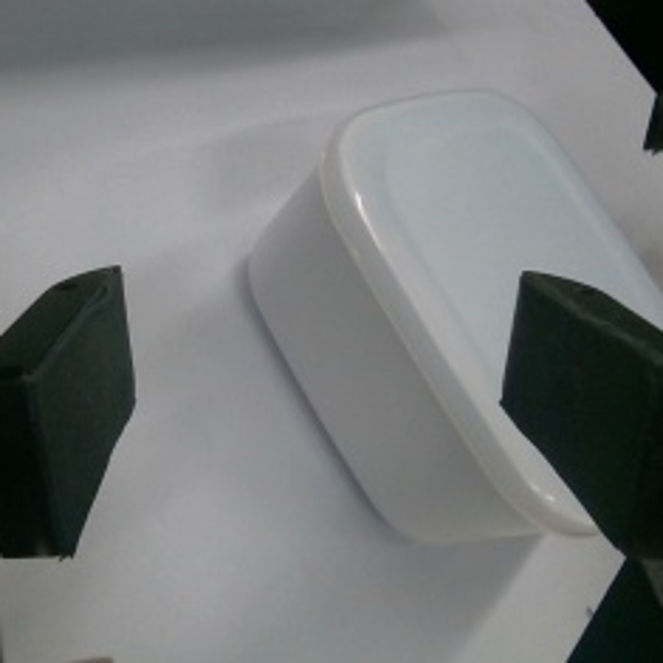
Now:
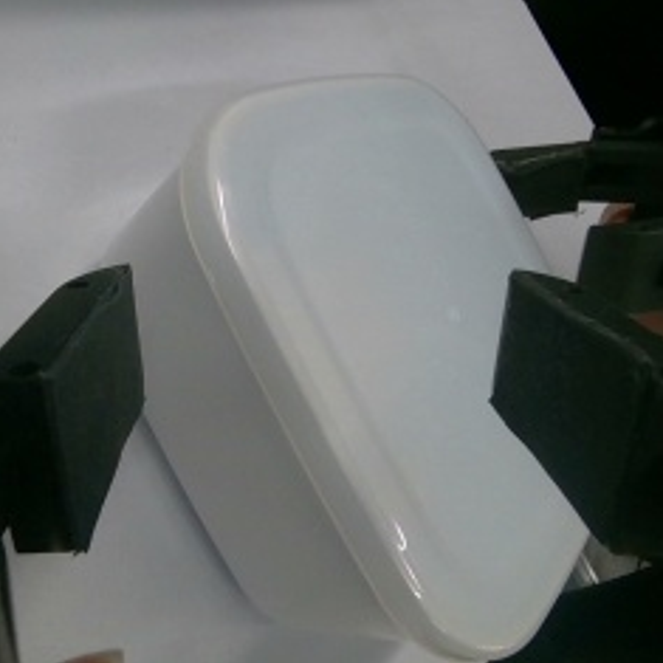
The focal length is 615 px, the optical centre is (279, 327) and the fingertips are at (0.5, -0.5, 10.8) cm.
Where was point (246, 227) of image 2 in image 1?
[374, 208]
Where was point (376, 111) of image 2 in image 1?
[464, 119]
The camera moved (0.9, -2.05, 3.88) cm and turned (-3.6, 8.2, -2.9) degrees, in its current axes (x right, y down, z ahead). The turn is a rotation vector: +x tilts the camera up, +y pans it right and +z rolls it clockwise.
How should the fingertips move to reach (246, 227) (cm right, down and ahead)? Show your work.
Same point in image 1: (374, 208)
Lens distortion: small
With the camera's turn undone = (374, 208) rotated by (3.6, -8.2, 2.9) degrees = (293, 172)
Shift in y = 172 - 227 = -55 px
Pixels from centre = 172 - 327 = -155 px
Depth = (focal length × move down - pixels from centre × move ahead) / shift = (615 × (-2.05) - (-155) × 3.88) / (-55) = (-1260.75 - (-601.4)) / (-55) = -659.35 / (-55) = 12.0 cm
Right of the camera = (x - centre x) × depth / focal length = (246 - 279) × 12.0 / 615 = -0.6 cm
Down from the camera = (y - centre y) × depth / focal length = (227 - 327) × 12.0 / 615 = -2.0 cm
Offset = (right, down, depth) - fingertips = (-0.6, -2.0, 12.0) - (0.5, -0.5, 10.8) = (-1.1, -1.5, 1.2) cm
If I closed now, would that point be between the fingertips? no
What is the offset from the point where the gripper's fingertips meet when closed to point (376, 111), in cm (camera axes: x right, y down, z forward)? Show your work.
Same point in image 1: (464, 119)
Lens distortion: small
With the camera's turn undone = (464, 119) rotated by (3.6, -8.2, 2.9) degrees = (385, 90)
Shift in y = 90 - 111 = -21 px
Pixels from centre = 90 - 327 = -237 px
Depth = (focal length × move down - pixels from centre × move ahead) / shift = (615 × (-2.05) - (-237) × 3.88) / (-21) = (-1260.75 - (-919.56)) / (-21) = -341.19 / (-21) = 16.2 cm
Right of the camera = (x - centre x) × depth / focal length = (376 - 279) × 16.2 / 615 = 2.6 cm
Down from the camera = (y - centre y) × depth / focal length = (111 - 327) × 16.2 / 615 = -5.7 cm
Offset = (right, down, depth) - fingertips = (2.6, -5.7, 16.2) - (0.5, -0.5, 10.8) = (2.1, -5.2, 5.4) cm
If I closed now, would that point be between the fingertips? no
